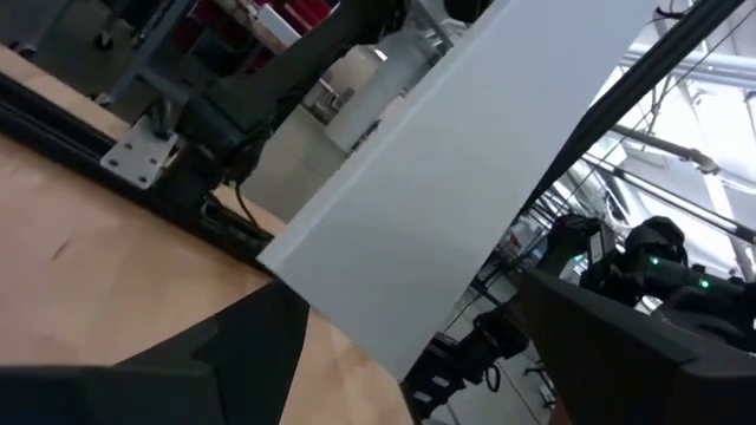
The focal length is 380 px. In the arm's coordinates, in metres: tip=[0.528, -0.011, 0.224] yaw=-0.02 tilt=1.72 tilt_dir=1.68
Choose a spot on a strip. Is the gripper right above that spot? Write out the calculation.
Strip: pixel (473, 177)
Going straight down, the gripper lands at: (416, 282)
Error right in the image ≈ -0.007 m, ignoring height (the point only appears right of the landing spot because of the viewpoint)
Error up in the image ≈ 0.004 m
Image right, in the arm's axes = (cos(yaw), sin(yaw)) = (cos(-0.02), sin(-0.02)) = (1.000, -0.020)
Image up, in the arm's axes = (-sin(yaw), cos(yaw)) = (0.020, 1.000)
Move = error right × image right + error up × image up = -0.007 × (1.000, -0.020) + 0.004 × (0.020, 1.000) = (-0.007, 0.004) m
New position = tip + move = (0.528, -0.011) + (-0.007, 0.004) = (0.521, -0.007) m
Distance to move = √((-0.007)² + 0.004²) = 0.008 m
Lined up (within 0.02 m)? 0.008 < 0.02, so yes
